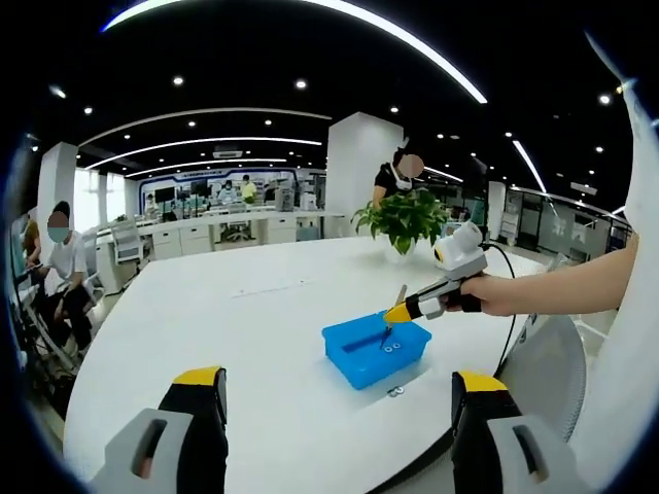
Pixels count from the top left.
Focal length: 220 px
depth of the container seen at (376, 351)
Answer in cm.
roughly 38.8 centimeters
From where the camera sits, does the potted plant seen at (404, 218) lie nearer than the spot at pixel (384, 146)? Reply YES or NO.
YES
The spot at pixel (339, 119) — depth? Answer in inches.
roughly 125.0 inches
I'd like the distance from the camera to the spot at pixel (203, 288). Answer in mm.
roughly 592 millimeters
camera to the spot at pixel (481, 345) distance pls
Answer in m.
roughly 0.391 meters
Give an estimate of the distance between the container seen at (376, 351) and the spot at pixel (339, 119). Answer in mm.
roughly 3901 millimeters
